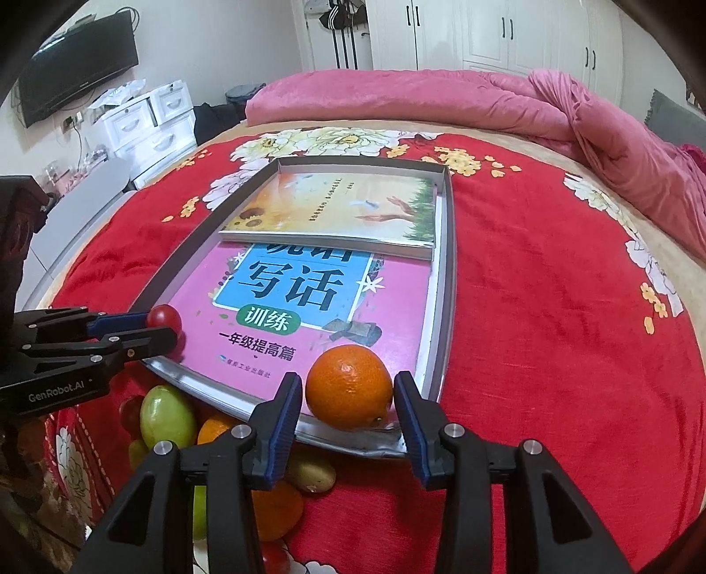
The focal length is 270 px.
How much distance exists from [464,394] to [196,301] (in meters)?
0.210

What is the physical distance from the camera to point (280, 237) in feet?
0.746

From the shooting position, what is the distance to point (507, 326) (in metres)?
0.161

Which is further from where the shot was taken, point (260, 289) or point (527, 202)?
point (527, 202)

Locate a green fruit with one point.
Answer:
(168,415)

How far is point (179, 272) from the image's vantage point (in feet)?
0.689

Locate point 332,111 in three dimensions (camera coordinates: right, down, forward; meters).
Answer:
(-0.045, -0.495, 0.547)

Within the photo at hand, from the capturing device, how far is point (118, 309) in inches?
8.27

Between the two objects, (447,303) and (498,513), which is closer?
(498,513)

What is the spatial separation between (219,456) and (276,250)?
193mm

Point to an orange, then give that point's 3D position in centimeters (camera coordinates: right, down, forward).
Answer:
(349, 389), at (0.0, 3.1, 10.3)

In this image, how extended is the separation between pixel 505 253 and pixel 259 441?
0.223 m

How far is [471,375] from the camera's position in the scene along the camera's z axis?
0.143 m

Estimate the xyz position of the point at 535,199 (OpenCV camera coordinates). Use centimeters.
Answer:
(21.7, -12.7, 24.2)

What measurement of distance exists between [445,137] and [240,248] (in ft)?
1.200

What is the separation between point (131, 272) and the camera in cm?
25.8

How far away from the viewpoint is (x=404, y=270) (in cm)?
20.2

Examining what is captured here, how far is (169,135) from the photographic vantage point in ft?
3.169

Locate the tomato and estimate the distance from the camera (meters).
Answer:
(164,317), 0.155 meters

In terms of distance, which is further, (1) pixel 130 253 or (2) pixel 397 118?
(2) pixel 397 118
